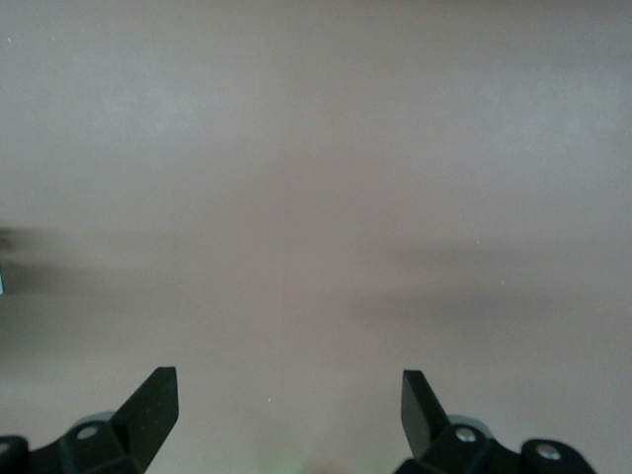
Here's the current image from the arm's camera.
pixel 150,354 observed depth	62 cm
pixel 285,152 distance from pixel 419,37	24 cm
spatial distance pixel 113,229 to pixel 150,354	21 cm
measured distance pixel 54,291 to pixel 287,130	44 cm
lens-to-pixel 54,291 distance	59 cm
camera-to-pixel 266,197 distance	57 cm
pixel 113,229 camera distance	57 cm
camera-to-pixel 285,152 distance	56 cm
